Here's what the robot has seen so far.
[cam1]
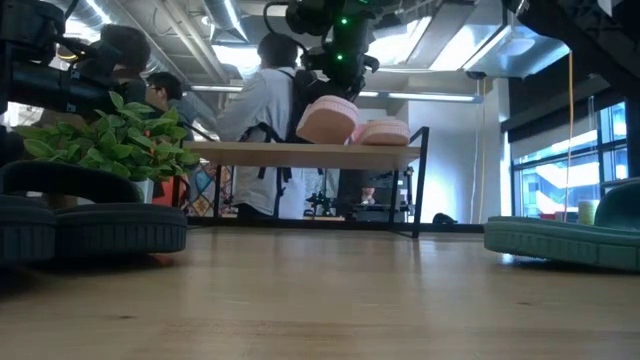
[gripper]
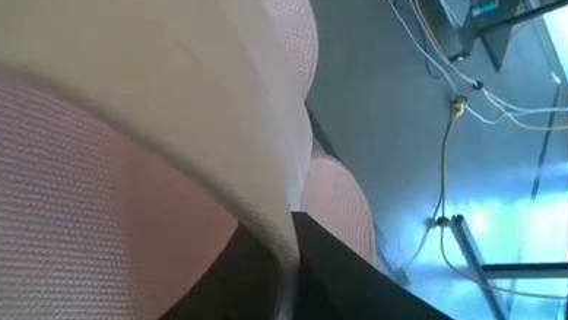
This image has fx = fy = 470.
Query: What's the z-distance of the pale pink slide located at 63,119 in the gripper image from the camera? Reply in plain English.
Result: In camera coordinates, the pale pink slide located at 63,119 in the gripper image has a depth of 4.4 inches.
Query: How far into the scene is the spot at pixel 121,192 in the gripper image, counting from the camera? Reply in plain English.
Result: The z-distance from the camera to the spot at pixel 121,192 in the gripper image is 5.1 inches.
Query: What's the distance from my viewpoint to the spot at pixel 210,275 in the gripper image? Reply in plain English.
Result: In camera coordinates, the spot at pixel 210,275 in the gripper image has a depth of 2.9 inches.
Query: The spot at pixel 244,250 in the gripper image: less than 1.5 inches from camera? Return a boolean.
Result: False
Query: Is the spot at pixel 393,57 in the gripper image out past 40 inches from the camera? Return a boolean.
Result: True
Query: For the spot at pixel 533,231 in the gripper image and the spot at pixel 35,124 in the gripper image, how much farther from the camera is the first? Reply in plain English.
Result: The camera's distance to the spot at pixel 533,231 in the gripper image is greater than its distance to the spot at pixel 35,124 in the gripper image by 121.2 inches.
